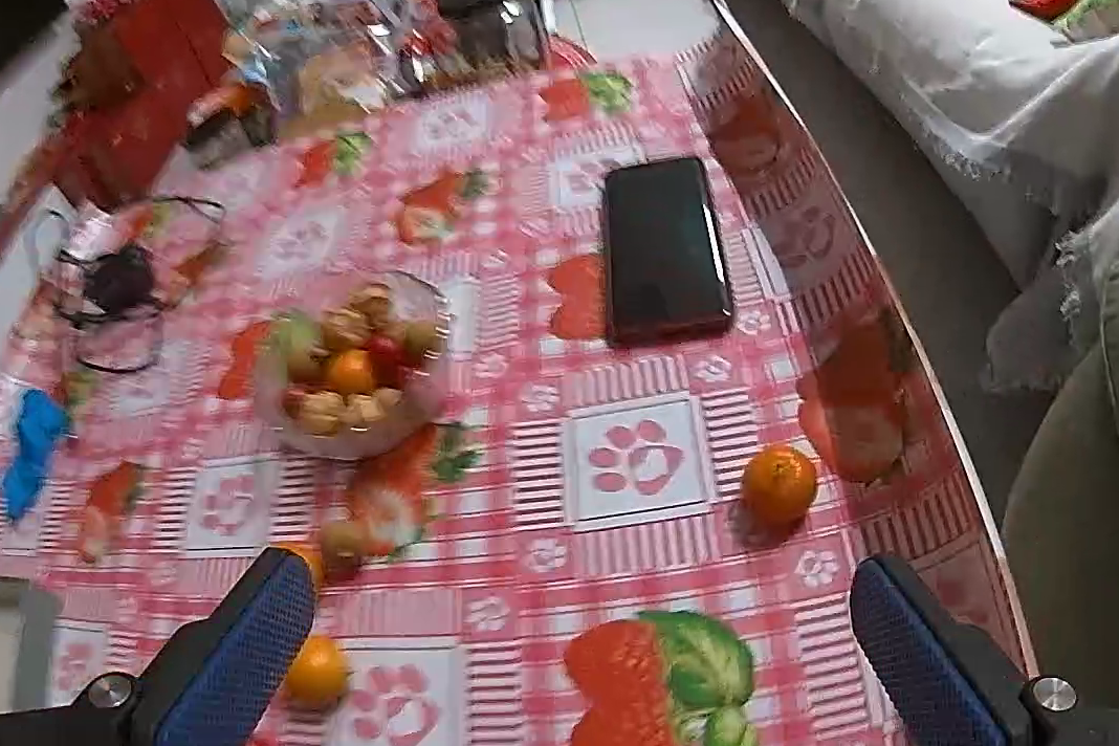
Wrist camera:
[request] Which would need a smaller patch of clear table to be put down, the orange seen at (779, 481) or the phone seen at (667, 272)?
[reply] The orange
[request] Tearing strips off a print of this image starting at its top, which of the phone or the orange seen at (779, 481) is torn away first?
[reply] The phone
